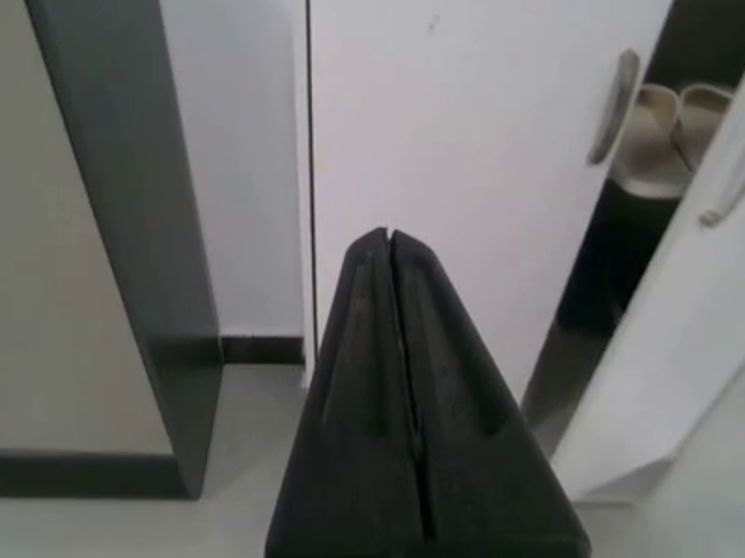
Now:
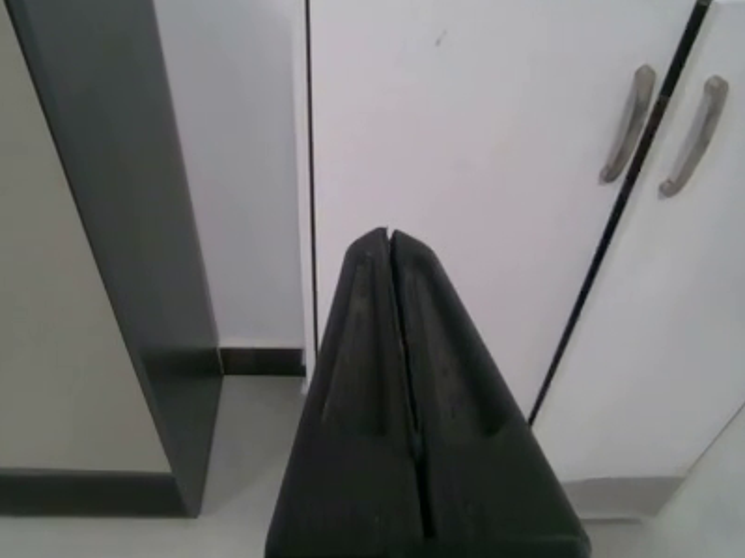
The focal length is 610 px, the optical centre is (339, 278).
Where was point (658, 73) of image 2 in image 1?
[641, 57]
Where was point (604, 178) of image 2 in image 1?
[591, 159]
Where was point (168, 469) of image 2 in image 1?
[171, 451]
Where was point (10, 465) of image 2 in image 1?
[16, 447]
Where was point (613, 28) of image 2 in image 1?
[598, 16]
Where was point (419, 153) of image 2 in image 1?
[414, 137]
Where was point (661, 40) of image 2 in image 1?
[644, 25]
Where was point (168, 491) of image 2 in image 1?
[170, 473]
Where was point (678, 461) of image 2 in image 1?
[668, 445]
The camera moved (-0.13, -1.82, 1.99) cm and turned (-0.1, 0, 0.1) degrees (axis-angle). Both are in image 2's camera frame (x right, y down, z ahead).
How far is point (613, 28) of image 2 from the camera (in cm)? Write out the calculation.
In image 1: (598, 16)
Lens distortion: small
With the camera's turn undone = (598, 16) rotated by (0.1, 0, -0.1) degrees = (598, 14)
Parallax in x = 598 - 613 = -15 px
Pixels from centre = 598 - 339 = 259 px
Depth = (focal length × move right - pixels from centre × move ahead) / parallax = (610 × (-0.13) - 259 × 1.99) / (-15) = (-79.3 - 515.41) / (-15) = -594.71 / (-15) = 39.6 cm
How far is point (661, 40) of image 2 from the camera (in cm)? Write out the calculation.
In image 1: (644, 25)
Lens distortion: small
With the camera's turn undone = (644, 25) rotated by (0.1, 0, -0.1) degrees = (644, 23)
Parallax in x = 644 - 661 = -17 px
Pixels from centre = 644 - 339 = 305 px
Depth = (focal length × move right - pixels from centre × move ahead) / parallax = (610 × (-0.13) - 305 × 1.99) / (-17) = (-79.3 - 606.95) / (-17) = -686.25 / (-17) = 40.4 cm
